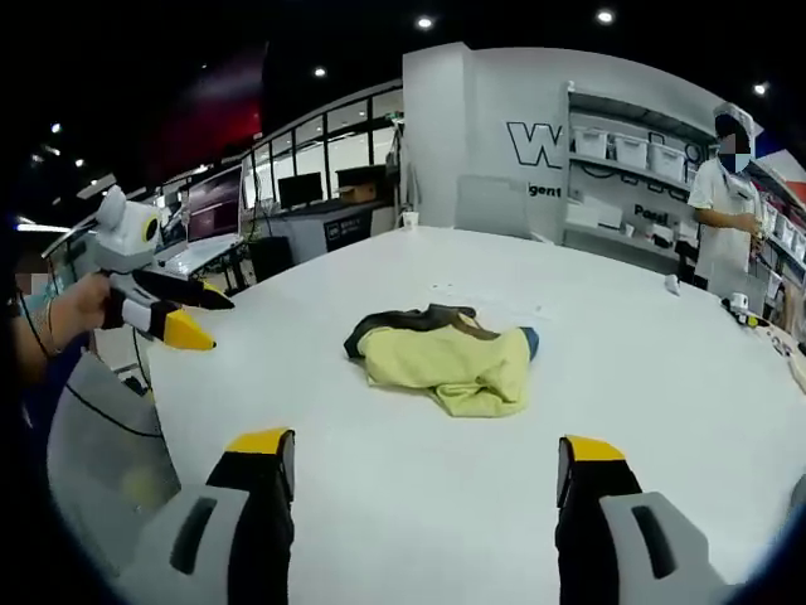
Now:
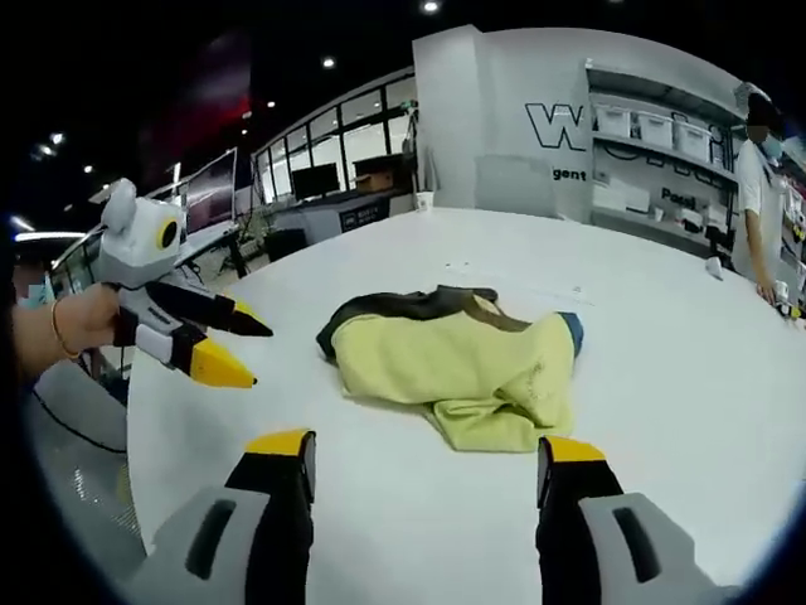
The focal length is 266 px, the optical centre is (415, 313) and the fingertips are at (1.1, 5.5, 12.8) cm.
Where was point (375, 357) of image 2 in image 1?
[393, 357]
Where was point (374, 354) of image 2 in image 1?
[392, 355]
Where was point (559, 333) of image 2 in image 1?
[519, 341]
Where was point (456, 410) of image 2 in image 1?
[451, 390]
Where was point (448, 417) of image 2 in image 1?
[446, 395]
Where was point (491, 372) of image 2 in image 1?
[473, 366]
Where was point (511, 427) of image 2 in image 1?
[488, 402]
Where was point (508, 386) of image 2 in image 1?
[483, 375]
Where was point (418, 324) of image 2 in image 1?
[420, 334]
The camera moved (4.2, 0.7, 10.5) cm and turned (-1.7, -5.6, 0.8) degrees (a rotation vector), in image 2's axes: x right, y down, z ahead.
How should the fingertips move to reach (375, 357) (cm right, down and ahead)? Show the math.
In image 1: (393, 357)
Lens distortion: small
Without the rotation = (393, 357) rotated by (1.7, 5.6, -0.8) degrees = (420, 349)
Disparity in x = 420 - 375 = 45 px
Pixels from centre = 420 - 415 = 5 px
Depth = (focal length * move right - pixels from centre * move ahead) / disparity = (266 * 4.2 - 5 * 10.5) / 45 = (1117.2 - 52.5) / 45 = 1064.7 / 45 = 23.7 cm
Right of the camera = (x - centre x) * depth / focal length = (375 - 415) * 23.7 / 266 = -3.6 cm
Down from the camera = (y - centre y) * depth / focal length = (357 - 313) * 23.7 / 266 = 3.9 cm
From the fingertips = (right, down, depth) - fingertips = (-3.6, 3.9, 23.7) - (1.1, 5.5, 12.8) = (-4.7, -1.6, 10.9) cm
Between the fingers? no
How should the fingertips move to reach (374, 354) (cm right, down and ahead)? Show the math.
In image 1: (392, 355)
Lens distortion: small
Without the rotation = (392, 355) rotated by (1.7, 5.6, -0.8) degrees = (419, 347)
Disparity in x = 419 - 374 = 45 px
Pixels from centre = 419 - 415 = 4 px
Depth = (focal length * move right - pixels from centre * move ahead) / disparity = (266 * 4.2 - 4 * 10.5) / 45 = (1117.2 - 42) / 45 = 1075.2 / 45 = 23.9 cm
Right of the camera = (x - centre x) * depth / focal length = (374 - 415) * 23.9 / 266 = -3.7 cm
Down from the camera = (y - centre y) * depth / focal length = (354 - 313) * 23.9 / 266 = 3.7 cm
From the fingertips = (right, down, depth) - fingertips = (-3.7, 3.7, 23.9) - (1.1, 5.5, 12.8) = (-4.8, -1.8, 11.1) cm
Between the fingers? no
